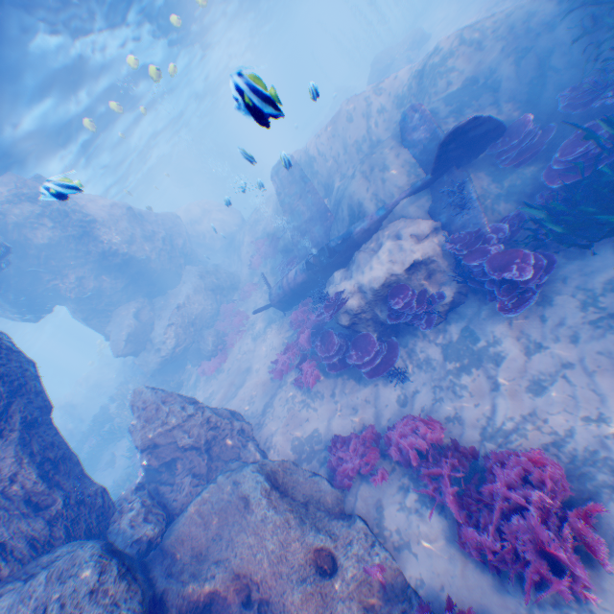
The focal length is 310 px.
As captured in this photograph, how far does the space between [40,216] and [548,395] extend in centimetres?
2036

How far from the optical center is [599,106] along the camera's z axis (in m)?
7.25

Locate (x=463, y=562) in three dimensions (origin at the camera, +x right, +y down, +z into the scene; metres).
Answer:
(2.58, 4.21, 5.05)

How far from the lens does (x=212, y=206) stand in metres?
29.8

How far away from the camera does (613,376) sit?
5.68m

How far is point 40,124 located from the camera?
14.1 meters

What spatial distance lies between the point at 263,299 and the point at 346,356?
1003cm

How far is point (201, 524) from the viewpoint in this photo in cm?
716

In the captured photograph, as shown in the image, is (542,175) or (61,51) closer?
(542,175)

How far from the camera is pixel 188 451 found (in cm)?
940

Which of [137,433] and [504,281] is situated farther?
[137,433]

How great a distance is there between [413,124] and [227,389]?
12.9m

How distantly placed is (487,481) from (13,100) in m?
19.1

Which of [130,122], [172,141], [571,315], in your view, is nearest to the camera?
[571,315]

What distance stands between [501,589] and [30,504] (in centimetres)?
837

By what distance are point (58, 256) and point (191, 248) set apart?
9.00 m

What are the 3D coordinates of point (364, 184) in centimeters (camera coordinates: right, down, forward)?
(200, -428, 1073)

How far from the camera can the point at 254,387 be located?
13.4 m

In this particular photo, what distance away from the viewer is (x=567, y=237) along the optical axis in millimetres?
7055

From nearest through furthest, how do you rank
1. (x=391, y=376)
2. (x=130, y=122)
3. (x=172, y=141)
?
1. (x=391, y=376)
2. (x=130, y=122)
3. (x=172, y=141)

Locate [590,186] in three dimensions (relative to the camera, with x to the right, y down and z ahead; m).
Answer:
(6.36, -2.70, 6.88)

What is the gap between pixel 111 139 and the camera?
2233 cm
